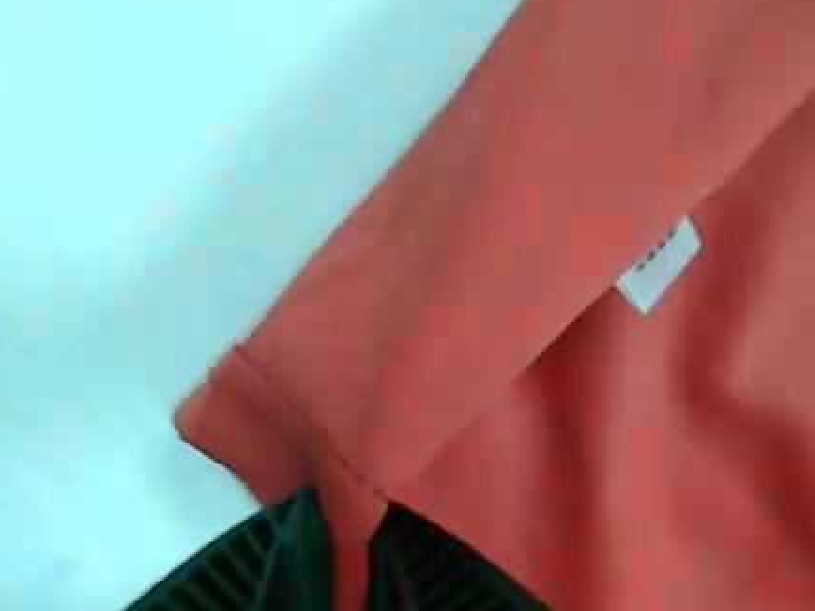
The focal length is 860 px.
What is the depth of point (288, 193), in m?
0.177
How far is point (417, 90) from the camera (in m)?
0.171
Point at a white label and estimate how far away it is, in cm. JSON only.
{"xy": [661, 265], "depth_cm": 17.1}
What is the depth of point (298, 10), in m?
0.169
